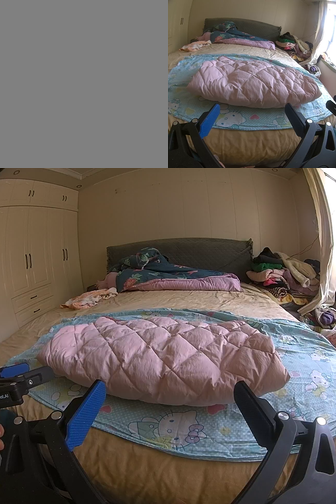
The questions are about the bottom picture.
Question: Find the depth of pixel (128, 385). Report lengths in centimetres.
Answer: Around 26.6 cm.

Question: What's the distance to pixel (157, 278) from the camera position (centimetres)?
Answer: Around 141.3 cm.

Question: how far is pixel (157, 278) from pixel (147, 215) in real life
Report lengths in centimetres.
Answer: Around 148.5 cm.

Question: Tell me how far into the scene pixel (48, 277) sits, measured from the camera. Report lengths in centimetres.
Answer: Around 180.1 cm.

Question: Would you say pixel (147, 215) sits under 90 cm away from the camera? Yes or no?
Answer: No.

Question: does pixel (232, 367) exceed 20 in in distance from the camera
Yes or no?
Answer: No.

